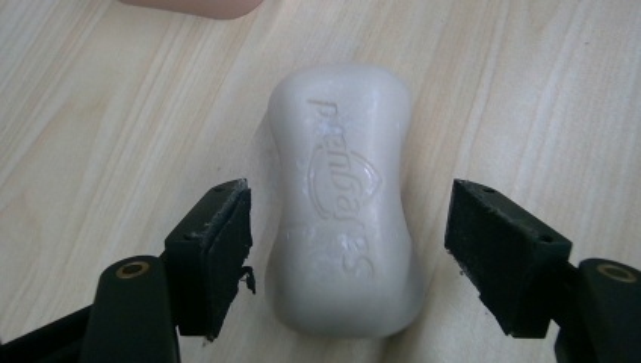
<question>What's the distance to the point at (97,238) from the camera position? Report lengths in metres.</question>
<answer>0.137</answer>
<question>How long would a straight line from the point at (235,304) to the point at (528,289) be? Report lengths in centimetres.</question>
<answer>9.9</answer>
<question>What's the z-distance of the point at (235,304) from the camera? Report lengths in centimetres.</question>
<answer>12.6</answer>
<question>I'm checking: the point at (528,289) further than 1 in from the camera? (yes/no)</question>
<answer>Yes</answer>
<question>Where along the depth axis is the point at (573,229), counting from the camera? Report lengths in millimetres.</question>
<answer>120</answer>
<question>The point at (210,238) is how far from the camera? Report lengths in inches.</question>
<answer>2.8</answer>
